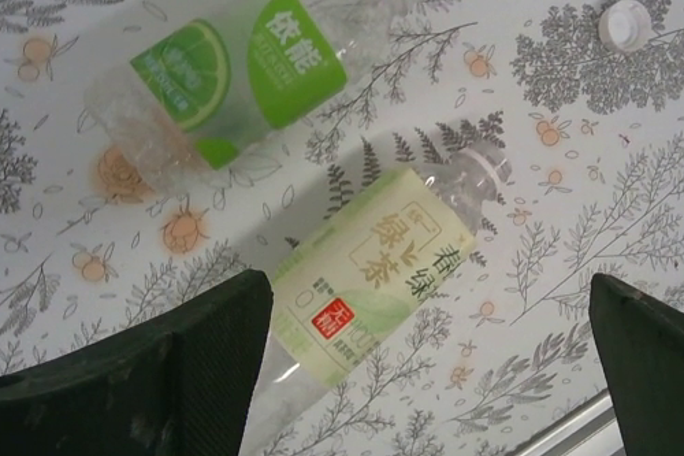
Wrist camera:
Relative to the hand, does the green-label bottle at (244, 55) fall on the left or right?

left

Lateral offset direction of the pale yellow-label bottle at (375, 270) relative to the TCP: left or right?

left

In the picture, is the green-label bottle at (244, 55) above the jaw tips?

yes

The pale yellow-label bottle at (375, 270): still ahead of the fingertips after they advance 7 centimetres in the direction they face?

no

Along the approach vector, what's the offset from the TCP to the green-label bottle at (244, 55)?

roughly 11.0 centimetres

